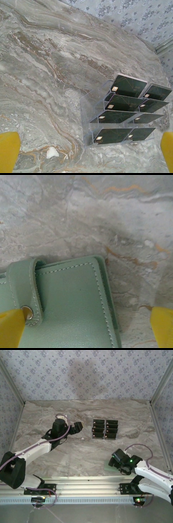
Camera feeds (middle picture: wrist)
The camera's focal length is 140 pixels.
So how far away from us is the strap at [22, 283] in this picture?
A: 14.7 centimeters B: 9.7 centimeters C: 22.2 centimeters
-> B
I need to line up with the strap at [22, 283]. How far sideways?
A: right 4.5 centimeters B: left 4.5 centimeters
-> B
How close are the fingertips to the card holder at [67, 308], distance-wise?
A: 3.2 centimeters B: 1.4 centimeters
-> B
